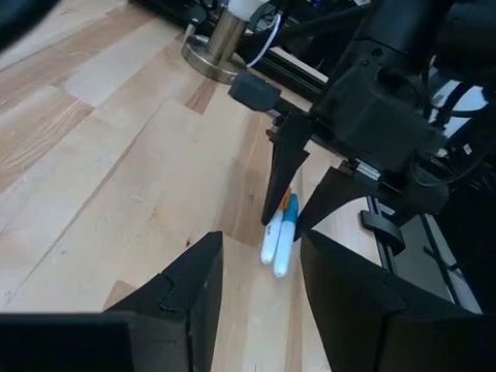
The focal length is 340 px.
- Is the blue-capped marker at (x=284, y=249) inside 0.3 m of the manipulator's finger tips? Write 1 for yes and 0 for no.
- 1
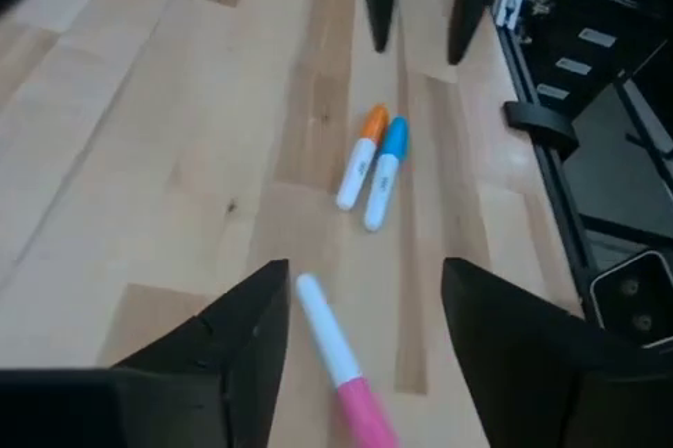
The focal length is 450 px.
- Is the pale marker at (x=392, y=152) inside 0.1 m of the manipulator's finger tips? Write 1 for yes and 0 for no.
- 0
